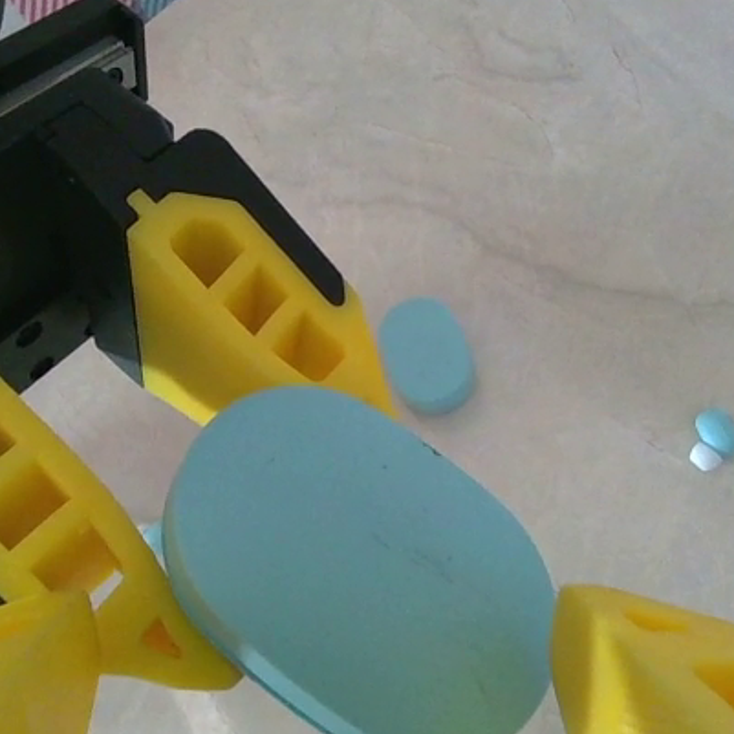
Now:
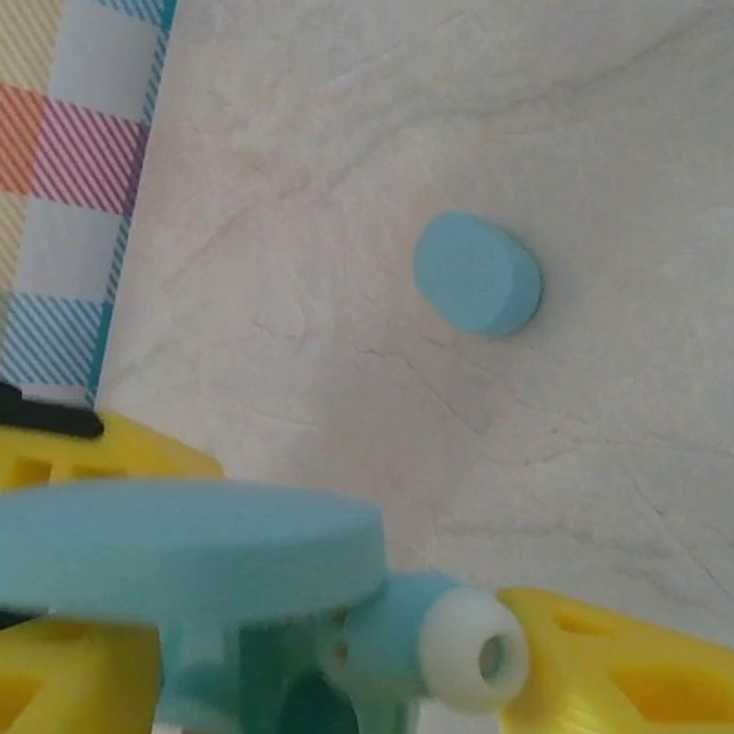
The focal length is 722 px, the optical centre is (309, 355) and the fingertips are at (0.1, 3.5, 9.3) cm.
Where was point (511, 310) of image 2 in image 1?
[446, 401]
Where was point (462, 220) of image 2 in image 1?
[444, 315]
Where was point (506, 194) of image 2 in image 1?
[473, 313]
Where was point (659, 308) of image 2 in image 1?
[541, 458]
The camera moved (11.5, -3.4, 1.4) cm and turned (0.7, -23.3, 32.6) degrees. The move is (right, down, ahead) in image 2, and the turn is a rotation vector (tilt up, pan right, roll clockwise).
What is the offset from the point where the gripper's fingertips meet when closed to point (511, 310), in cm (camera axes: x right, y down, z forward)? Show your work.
In image 1: (446, 401)
Lens distortion: small
Corrected for the turn = (446, 401) rotated by (-0.7, 23.3, -32.6) degrees = (786, 230)
Parallax in x = 786 - 511 = 275 px
Pixels from centre = 786 - 309 = 477 px
Depth = (focal length × move right - pixels from centre × move ahead) / parallax = (722 × 11.5 - 477 × 1.4) / 275 = (8303 - 667.8) / 275 = 7635.2 / 275 = 27.8 cm
Right of the camera = (x - centre x) × depth / focal length = (511 - 309) × 27.8 / 722 = 7.8 cm
Down from the camera = (y - centre y) × depth / focal length = (310 - 355) × 27.8 / 722 = -1.7 cm
Offset = (right, down, depth) - fingertips = (7.8, -1.7, 27.8) - (0.1, 3.5, 9.3) = (7.7, -5.2, 18.5) cm
If I closed now, would that point be between the fingertips? no
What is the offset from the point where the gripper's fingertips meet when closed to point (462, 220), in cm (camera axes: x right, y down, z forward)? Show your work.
In image 1: (444, 315)
Lens distortion: small
Corrected for the turn = (444, 315) rotated by (-0.7, 23.3, -32.6) degrees = (723, 149)
Parallax in x = 723 - 462 = 261 px
Pixels from centre = 723 - 309 = 414 px
Depth = (focal length × move right - pixels from centre × move ahead) / parallax = (722 × 11.5 - 414 × 1.4) / 261 = (8303 - 579.6) / 261 = 7723.4 / 261 = 29.6 cm
Right of the camera = (x - centre x) × depth / focal length = (462 - 309) × 29.6 / 722 = 6.3 cm
Down from the camera = (y - centre y) × depth / focal length = (220 - 355) × 29.6 / 722 = -5.5 cm
Offset = (right, down, depth) - fingertips = (6.3, -5.5, 29.6) - (0.1, 3.5, 9.3) = (6.2, -9.0, 20.3) cm
If I closed now, would that point be between the fingertips? no
